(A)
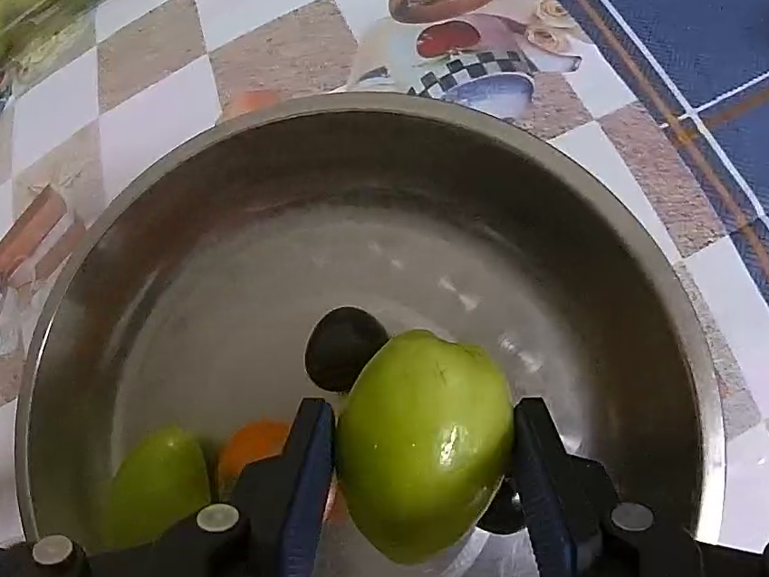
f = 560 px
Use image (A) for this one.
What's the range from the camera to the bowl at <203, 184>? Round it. 8 inches.
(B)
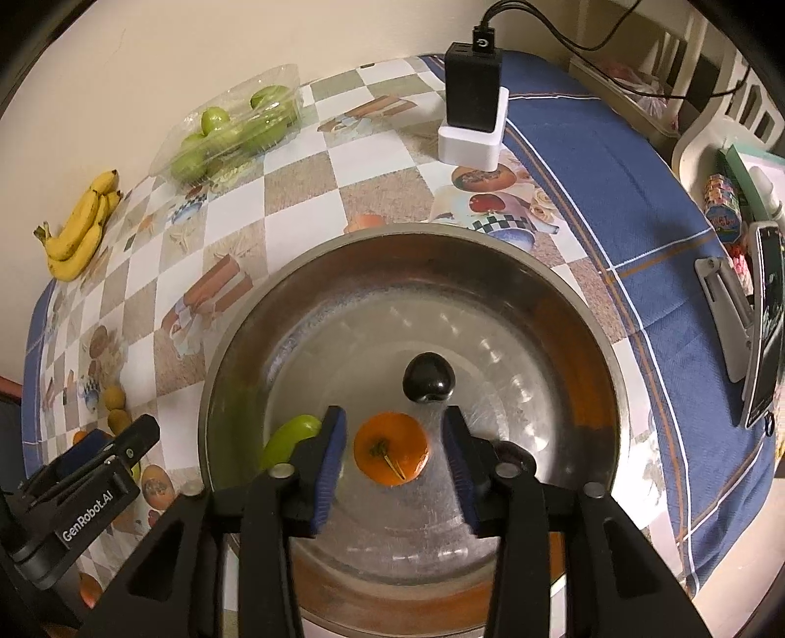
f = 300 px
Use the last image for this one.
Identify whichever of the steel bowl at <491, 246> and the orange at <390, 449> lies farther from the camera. The steel bowl.
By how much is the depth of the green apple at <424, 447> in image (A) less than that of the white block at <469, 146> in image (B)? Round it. 3 inches.
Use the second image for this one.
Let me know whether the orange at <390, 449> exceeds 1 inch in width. Yes.
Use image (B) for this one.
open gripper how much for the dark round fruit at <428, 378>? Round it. 1 inch.
